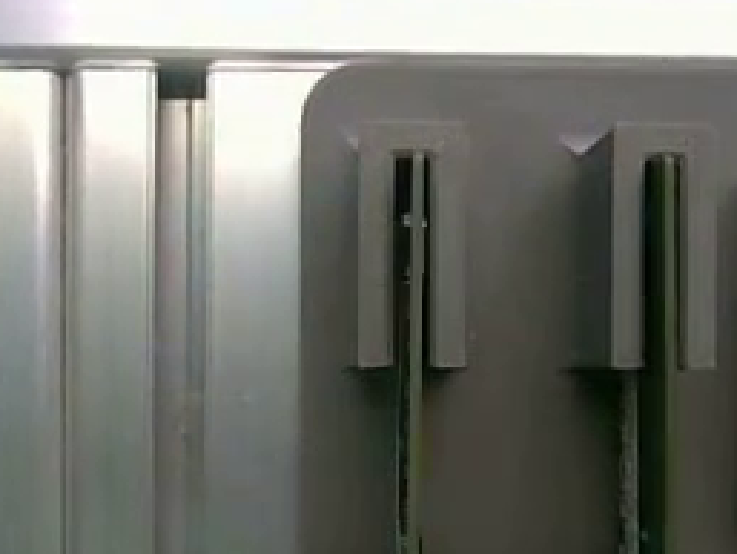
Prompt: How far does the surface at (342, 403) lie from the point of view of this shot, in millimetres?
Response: 184 mm

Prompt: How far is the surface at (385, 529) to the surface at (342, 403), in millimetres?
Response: 22 mm

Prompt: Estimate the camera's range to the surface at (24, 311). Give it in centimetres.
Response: 19.0 cm

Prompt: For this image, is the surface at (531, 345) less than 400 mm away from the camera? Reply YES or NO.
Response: YES

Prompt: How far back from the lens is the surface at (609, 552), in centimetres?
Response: 18.1 cm

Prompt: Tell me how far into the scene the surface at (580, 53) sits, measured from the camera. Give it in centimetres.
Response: 19.6 cm

